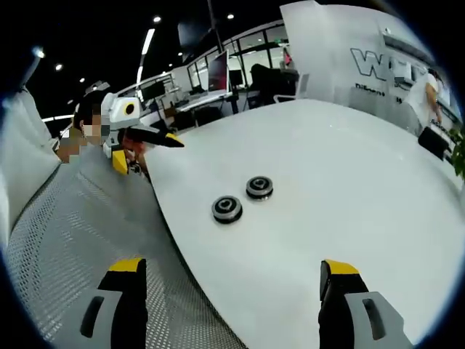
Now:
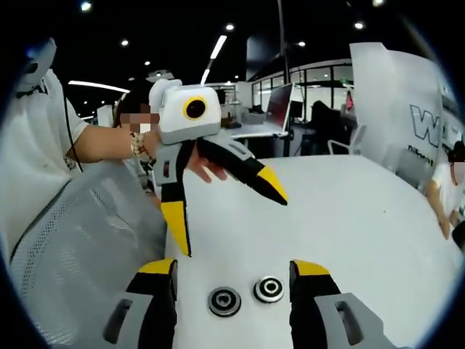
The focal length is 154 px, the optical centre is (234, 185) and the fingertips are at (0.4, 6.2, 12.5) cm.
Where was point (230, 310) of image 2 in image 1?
[234, 211]
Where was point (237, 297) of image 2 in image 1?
[236, 200]
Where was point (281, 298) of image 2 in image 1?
[272, 191]
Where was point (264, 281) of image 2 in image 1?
[252, 181]
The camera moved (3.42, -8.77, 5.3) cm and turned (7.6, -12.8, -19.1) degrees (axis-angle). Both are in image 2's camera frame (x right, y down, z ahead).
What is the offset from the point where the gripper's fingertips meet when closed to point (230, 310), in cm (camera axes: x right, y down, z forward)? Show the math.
Match in image 1: (234, 211)
Lens distortion: too large to triangulate
Estimated depth ≈ 14.3 cm
Right of the camera ≈ -0.5 cm
Down from the camera ≈ 15.2 cm
From the fingertips = (right, down, depth) - fingertips = (-0.5, 15.2, 14.3) - (0.4, 6.2, 12.5) = (-0.9, 9.0, 1.8) cm
If I closed now, would that point be between the fingertips? no
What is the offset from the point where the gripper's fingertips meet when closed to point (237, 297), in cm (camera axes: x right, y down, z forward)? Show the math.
Match in image 1: (236, 200)
Lens distortion: too large to triangulate
Estimated depth ≈ 15.9 cm
Right of the camera ≈ 0.5 cm
Down from the camera ≈ 14.3 cm
From the fingertips = (right, down, depth) - fingertips = (0.5, 14.3, 15.9) - (0.4, 6.2, 12.5) = (0.1, 8.1, 3.4) cm
If I closed now, would that point be between the fingertips? no
